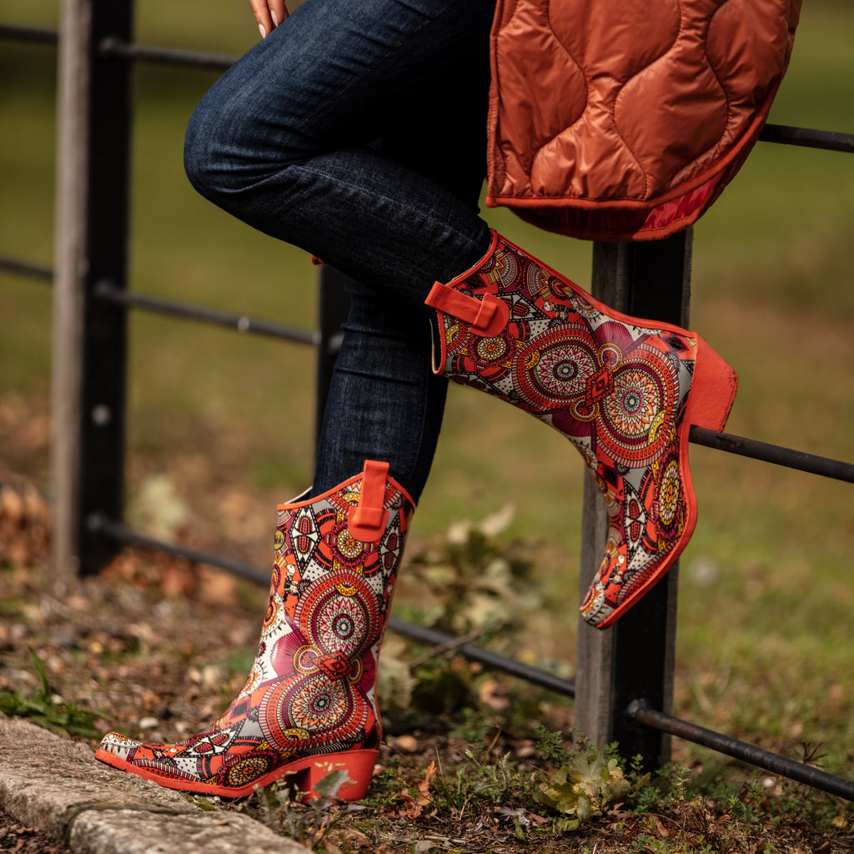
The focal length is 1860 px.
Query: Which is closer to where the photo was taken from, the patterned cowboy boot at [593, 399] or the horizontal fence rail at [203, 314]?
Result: patterned cowboy boot
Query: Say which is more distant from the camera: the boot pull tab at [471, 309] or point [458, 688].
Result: point [458, 688]
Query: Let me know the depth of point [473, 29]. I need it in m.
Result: 1.66
